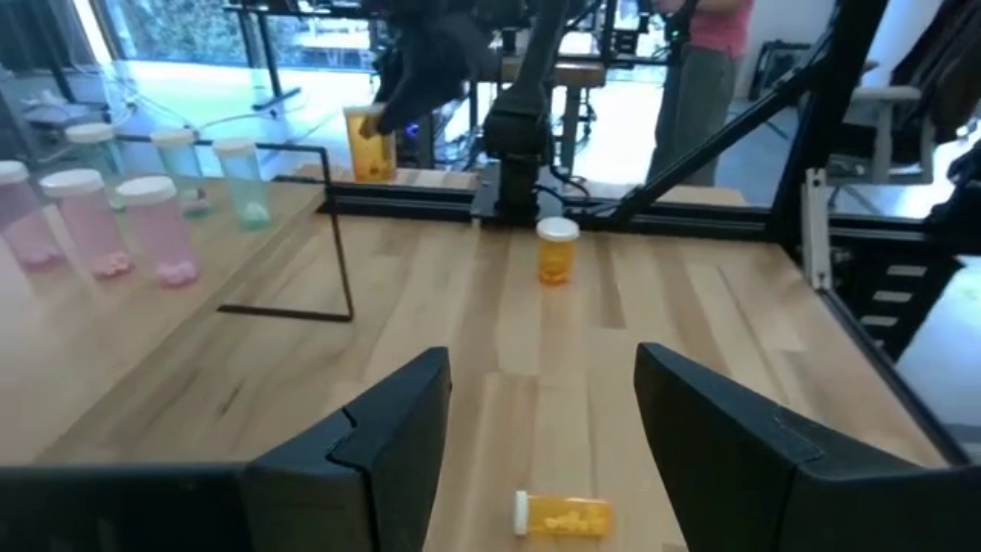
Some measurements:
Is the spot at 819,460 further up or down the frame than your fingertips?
down
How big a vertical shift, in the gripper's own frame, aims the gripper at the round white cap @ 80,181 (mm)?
14 up
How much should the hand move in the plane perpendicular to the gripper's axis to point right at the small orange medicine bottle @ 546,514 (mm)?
22 to the right, 199 down
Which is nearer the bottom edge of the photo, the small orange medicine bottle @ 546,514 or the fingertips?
the small orange medicine bottle @ 546,514
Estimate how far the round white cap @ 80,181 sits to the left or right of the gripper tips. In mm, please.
242 to the left
